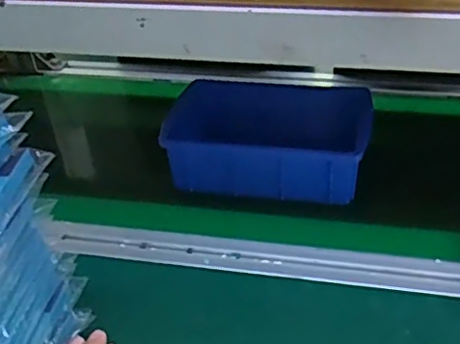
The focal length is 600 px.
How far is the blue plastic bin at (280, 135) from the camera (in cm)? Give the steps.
Edges: (160, 131), (367, 147)
Physical size ≈ 21.5 cm
Apparent size = √((367 - 160)² + (147 - 131)²) = 208 px
Depth = focal length · physical size / apparent size = 600 · 21.5 / 208 = 62.0 cm
